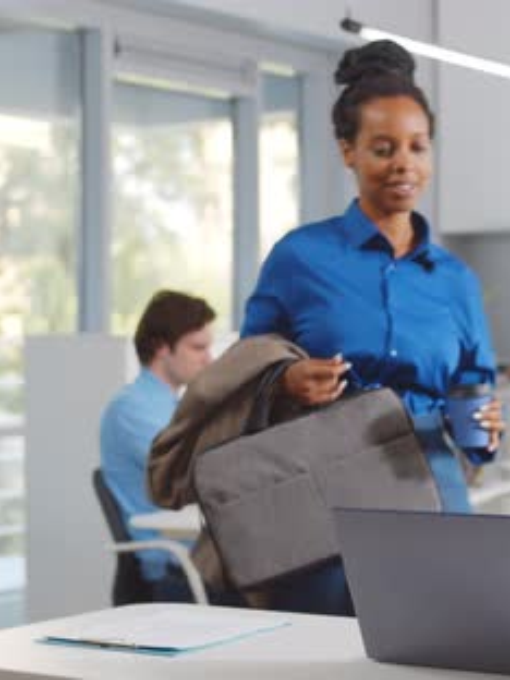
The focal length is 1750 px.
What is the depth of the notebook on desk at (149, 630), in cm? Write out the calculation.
Endpoints: (56, 630), (273, 630)
Real size ≈ 31.8 cm
Apparent size = 273 - 56 = 217 px
Depth = focal length · real size / apparent size = 1750 · 31.8 / 217 = 256.5 cm
